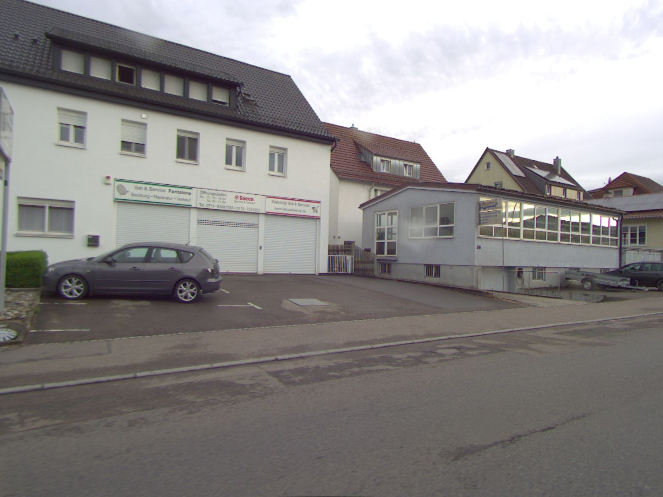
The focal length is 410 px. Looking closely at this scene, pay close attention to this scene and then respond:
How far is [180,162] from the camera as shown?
56.8 ft

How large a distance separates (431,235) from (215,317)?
15.0 metres

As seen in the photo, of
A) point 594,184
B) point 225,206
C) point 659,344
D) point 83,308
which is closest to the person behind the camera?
point 659,344

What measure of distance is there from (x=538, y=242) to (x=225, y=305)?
60.0ft

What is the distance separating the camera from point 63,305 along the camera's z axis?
890cm

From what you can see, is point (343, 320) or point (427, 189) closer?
point (343, 320)

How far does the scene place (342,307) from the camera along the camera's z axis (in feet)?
34.5

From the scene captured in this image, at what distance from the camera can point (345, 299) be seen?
11728mm

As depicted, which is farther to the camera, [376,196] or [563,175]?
[563,175]

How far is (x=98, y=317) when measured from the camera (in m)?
8.16

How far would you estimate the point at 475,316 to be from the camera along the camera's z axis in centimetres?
1037

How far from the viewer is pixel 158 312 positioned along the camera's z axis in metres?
9.03

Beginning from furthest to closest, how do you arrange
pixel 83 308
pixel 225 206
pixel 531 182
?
pixel 531 182 > pixel 225 206 > pixel 83 308

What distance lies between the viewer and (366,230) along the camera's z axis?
2631cm

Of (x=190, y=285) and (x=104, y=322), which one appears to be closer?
(x=104, y=322)

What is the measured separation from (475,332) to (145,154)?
14323 millimetres

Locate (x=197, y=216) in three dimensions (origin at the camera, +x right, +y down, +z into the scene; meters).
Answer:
(-5.88, -1.34, 17.82)

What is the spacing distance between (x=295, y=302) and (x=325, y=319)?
1887 millimetres

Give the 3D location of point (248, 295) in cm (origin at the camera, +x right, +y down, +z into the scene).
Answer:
(-233, 126, 1144)

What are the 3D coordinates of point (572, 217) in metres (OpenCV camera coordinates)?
(16.94, -2.11, 28.71)

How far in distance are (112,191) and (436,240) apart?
49.4 ft

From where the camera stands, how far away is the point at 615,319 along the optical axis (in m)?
10.6

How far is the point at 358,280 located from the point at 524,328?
7.95 meters
